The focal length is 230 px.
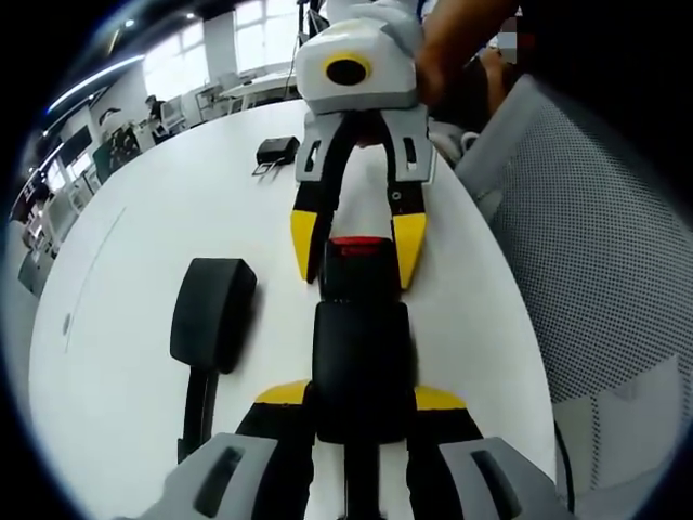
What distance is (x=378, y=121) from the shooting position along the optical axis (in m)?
0.15

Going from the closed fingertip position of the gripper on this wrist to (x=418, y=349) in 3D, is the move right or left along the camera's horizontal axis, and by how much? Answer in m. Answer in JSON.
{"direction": "right", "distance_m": 0.034}

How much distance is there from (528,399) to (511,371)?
2.7cm

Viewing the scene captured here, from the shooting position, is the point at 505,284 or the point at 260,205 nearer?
the point at 505,284

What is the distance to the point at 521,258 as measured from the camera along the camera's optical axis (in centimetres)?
17.8

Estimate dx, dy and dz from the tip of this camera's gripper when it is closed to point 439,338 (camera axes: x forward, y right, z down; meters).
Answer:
(0.021, 0.049, -0.019)

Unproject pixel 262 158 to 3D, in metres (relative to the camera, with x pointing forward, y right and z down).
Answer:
(0.245, -0.120, -0.150)

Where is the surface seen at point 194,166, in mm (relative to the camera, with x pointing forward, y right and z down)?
(290, -285, -194)

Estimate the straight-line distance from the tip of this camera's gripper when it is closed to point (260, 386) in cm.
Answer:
6.3

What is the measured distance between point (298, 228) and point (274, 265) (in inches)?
1.52

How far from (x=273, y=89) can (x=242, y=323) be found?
109.66 inches

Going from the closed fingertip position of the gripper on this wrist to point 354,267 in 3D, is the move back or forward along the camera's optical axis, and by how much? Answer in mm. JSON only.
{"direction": "forward", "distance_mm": 20}

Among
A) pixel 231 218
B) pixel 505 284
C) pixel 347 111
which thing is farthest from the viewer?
pixel 231 218

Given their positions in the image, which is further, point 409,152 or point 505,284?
point 505,284

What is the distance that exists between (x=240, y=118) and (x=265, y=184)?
42.6cm

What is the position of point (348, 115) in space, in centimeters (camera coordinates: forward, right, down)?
(13.9, -0.7, -12.0)

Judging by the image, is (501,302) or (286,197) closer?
(501,302)

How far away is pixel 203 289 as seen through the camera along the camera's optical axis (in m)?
0.12

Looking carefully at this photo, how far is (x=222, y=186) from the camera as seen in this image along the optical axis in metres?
0.24

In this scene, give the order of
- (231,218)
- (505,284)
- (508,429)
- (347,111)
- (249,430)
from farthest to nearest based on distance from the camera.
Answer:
(231,218) → (505,284) → (347,111) → (508,429) → (249,430)

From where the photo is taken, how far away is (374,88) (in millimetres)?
108

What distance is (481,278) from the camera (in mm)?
161

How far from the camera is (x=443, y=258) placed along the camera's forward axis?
0.565 ft

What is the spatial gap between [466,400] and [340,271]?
0.365 ft

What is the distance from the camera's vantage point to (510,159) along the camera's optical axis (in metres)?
0.18

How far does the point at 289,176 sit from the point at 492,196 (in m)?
0.23

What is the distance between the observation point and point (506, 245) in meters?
0.20
